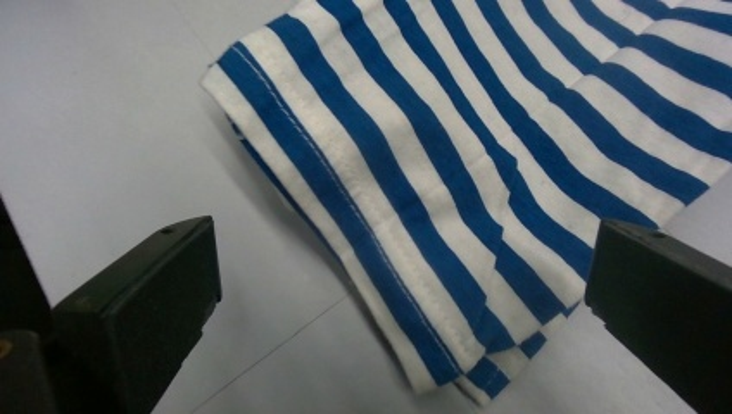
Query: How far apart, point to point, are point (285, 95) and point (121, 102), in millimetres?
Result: 108
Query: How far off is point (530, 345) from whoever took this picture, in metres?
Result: 0.122
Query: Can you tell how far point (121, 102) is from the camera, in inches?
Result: 6.6
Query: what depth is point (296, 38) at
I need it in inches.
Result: 4.3
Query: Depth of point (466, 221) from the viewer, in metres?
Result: 0.122
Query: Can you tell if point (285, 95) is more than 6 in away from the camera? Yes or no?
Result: no
